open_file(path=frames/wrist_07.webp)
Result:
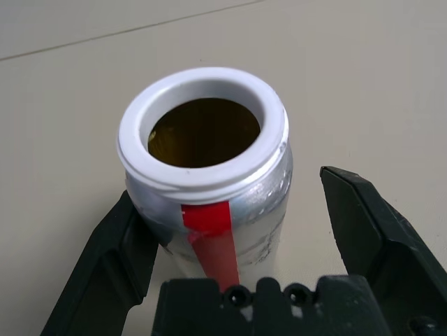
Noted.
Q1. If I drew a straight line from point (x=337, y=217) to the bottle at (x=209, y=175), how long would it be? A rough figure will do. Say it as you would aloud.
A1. Sixty-three millimetres

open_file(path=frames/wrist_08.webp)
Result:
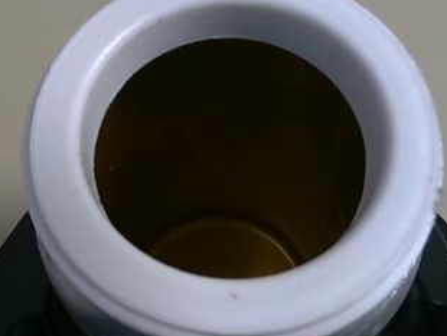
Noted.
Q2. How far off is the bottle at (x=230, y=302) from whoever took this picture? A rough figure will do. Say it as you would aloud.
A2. Sixty-eight millimetres

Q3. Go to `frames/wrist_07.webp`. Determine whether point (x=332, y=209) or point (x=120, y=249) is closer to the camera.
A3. Point (x=120, y=249)

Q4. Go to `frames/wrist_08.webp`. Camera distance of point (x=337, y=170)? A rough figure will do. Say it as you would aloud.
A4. Ninety-six millimetres

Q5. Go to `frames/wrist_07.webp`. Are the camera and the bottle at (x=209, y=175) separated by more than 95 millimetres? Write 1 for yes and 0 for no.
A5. 0

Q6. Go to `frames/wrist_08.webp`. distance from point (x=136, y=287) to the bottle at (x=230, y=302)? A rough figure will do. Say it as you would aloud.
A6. Eleven millimetres

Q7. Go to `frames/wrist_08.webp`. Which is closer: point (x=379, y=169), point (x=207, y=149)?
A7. Point (x=379, y=169)

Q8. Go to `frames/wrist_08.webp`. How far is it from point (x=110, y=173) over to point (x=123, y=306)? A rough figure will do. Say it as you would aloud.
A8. Thirty-eight millimetres

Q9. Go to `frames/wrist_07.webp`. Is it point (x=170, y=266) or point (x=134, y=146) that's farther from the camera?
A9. Point (x=170, y=266)

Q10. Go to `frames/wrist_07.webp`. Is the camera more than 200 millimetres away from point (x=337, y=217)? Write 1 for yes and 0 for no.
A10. 0

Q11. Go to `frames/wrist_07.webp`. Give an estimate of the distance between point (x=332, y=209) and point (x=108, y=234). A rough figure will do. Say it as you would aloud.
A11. Eighty-five millimetres

